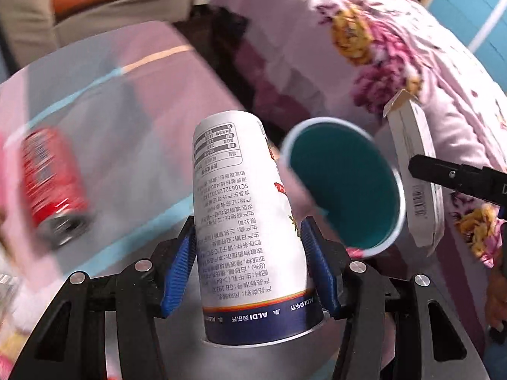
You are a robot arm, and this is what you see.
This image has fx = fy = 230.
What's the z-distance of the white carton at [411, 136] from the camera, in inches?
6.1 inches
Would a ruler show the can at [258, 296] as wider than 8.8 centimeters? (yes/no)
no
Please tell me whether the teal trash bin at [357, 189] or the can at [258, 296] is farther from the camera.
the teal trash bin
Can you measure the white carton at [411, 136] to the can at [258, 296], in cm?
16.8 centimeters
